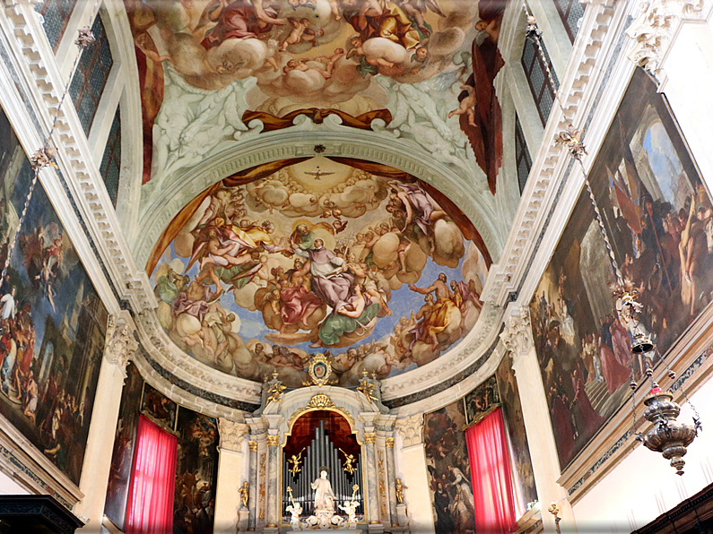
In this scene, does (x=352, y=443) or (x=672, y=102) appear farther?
(x=352, y=443)

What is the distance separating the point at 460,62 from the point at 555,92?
4970 mm

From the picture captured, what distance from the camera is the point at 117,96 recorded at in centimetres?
1389

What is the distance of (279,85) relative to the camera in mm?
16335

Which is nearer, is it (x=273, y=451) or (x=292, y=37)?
(x=292, y=37)

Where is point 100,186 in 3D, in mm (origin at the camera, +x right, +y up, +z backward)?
(-4985, 1566, -12202)

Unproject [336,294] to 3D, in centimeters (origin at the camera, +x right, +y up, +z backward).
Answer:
(-64, -89, -2051)

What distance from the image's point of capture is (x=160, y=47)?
47.8 ft

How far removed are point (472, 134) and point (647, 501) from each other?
1003cm

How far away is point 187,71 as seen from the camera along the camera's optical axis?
1523 centimetres

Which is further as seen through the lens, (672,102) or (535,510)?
(535,510)

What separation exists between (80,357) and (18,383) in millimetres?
2639

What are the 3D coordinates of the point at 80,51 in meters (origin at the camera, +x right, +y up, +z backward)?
(-4.93, 3.85, -11.16)

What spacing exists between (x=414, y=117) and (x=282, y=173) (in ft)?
14.7

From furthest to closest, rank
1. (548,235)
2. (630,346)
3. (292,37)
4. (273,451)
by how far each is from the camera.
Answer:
(273,451)
(292,37)
(548,235)
(630,346)

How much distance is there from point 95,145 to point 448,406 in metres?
11.5

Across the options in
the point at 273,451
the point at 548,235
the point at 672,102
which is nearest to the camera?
the point at 672,102

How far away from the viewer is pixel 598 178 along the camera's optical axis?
34.1 ft

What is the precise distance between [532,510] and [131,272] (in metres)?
10.2

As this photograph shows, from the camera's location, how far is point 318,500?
1677cm

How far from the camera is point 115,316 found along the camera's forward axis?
14033mm

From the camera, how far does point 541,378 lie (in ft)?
43.8

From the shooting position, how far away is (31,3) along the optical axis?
29.3ft
